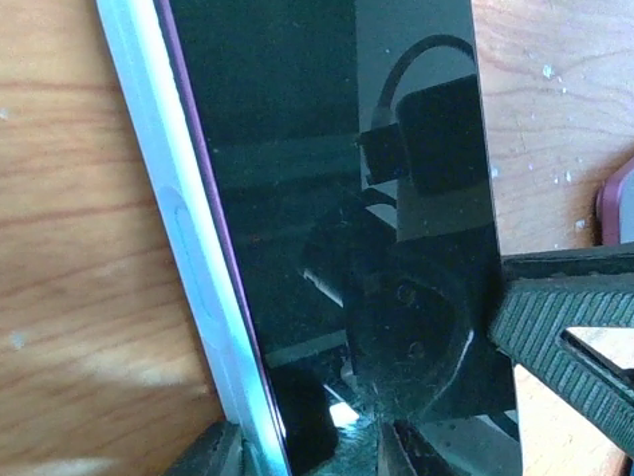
please estimate depth for point (x=158, y=227)
In centimeters, please. -> 8.5 centimeters
Give the depth of point (x=125, y=87) relative to the camera. In centimeters, please. -> 7.6 centimeters
Where along the depth axis is point (x=134, y=110), counting from the camera? In centimeters, please. -> 7.7 centimeters
Which is farther away in this picture, point (x=578, y=267) or point (x=38, y=444)? -> point (x=578, y=267)
What depth does the camera see point (x=291, y=157) at? In centimeters, please. -> 8.7 centimeters
How far is point (x=441, y=463) from me, looking through this camera? In centimeters, please. -> 7.3 centimeters
In three-dimensional space, how far apart are point (x=38, y=444) and point (x=291, y=157)? In centimeters, please. -> 5.7 centimeters
